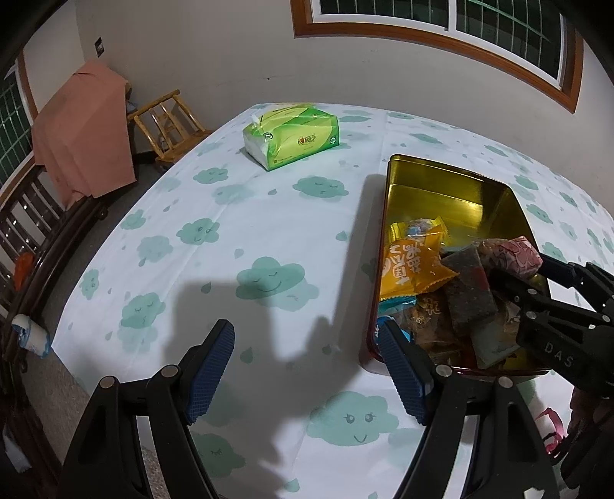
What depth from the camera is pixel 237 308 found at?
0.21 meters

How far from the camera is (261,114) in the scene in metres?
0.50

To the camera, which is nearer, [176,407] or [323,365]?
[176,407]

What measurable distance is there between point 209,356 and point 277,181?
0.899 ft

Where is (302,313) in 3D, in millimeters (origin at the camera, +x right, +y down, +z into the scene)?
(-3, 45, 198)

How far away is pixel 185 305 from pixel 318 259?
0.461 feet

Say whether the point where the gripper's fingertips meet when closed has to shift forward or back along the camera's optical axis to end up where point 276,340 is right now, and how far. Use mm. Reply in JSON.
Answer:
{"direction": "forward", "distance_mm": 55}

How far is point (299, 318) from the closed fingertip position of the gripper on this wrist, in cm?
6.8

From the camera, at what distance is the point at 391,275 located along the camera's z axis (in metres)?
0.17

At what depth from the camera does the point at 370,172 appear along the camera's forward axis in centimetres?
31.0

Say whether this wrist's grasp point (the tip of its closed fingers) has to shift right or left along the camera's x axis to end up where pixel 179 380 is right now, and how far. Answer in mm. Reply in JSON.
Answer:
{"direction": "left", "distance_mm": 44}

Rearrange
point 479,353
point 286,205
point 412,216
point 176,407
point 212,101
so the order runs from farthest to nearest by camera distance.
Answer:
1. point 212,101
2. point 286,205
3. point 412,216
4. point 479,353
5. point 176,407

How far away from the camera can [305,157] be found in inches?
13.54

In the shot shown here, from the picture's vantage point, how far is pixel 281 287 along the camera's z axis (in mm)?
215

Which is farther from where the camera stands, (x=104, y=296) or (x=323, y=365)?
(x=104, y=296)

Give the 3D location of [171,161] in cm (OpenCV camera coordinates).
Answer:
(-75.9, -56.3, 109.1)

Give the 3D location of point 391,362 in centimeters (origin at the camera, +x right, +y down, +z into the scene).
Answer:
(3.7, 4.4, 9.1)

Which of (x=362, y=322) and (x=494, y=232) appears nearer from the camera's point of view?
(x=362, y=322)

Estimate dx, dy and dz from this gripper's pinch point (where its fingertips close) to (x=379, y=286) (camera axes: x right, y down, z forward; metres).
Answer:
(0.049, -0.018, 0.022)

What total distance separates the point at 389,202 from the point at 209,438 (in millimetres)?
306

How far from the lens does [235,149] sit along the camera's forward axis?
15.41 inches

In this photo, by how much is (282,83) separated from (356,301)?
1.29m

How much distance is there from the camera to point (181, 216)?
0.959 ft

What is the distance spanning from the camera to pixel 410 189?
0.27 m

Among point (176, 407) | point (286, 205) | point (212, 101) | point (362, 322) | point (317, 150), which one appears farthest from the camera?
point (212, 101)

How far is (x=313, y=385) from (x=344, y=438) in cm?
4.9

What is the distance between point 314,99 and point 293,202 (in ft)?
3.57
